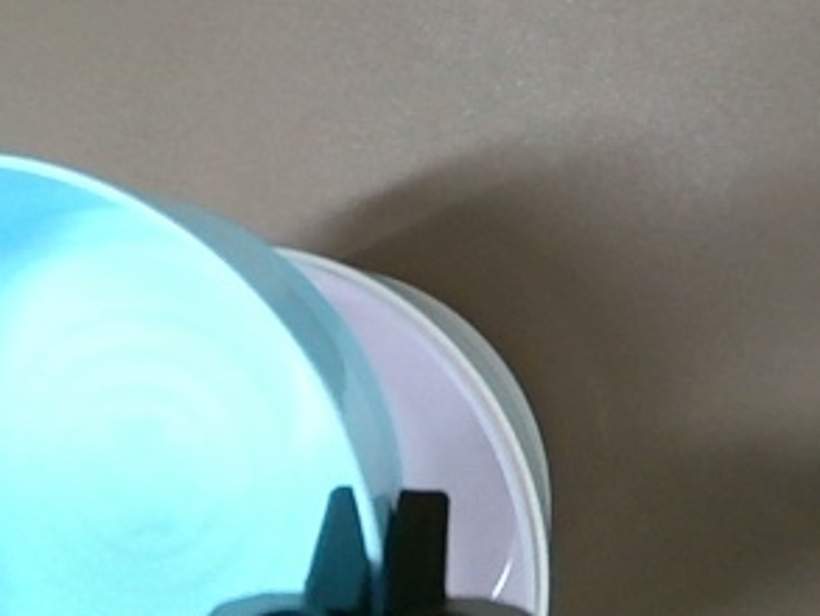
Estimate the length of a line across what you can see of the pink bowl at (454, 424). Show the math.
Actual span ≈ 7.7 cm
Opposite edges: (379, 279), (548, 611)
Apparent span = √((548 - 379)² + (611 - 279)²) = 373 px
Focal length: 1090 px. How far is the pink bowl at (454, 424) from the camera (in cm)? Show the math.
Distance = focal length × actual span / apparent span = 1090 × 7.7 / 373 = 22.5 cm
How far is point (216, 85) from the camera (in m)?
0.272
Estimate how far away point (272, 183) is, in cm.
26.8
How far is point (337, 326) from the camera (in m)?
0.166
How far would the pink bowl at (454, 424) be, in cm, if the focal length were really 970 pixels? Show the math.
Distance = focal length × actual span / apparent span = 970 × 7.7 / 373 = 20.0 cm
